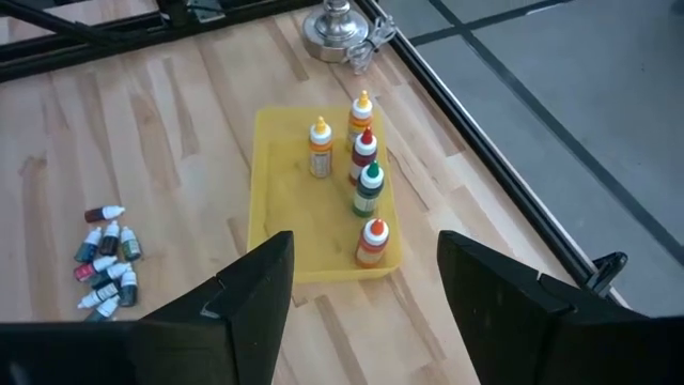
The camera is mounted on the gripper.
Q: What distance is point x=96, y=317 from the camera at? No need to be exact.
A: About 0.41 meters.
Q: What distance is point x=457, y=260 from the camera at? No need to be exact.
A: About 0.10 meters.
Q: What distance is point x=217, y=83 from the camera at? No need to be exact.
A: About 0.62 meters.
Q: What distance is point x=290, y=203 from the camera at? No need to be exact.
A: About 0.51 meters.
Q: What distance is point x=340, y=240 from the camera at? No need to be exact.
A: About 0.49 meters.
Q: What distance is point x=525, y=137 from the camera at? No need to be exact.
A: About 1.68 meters.
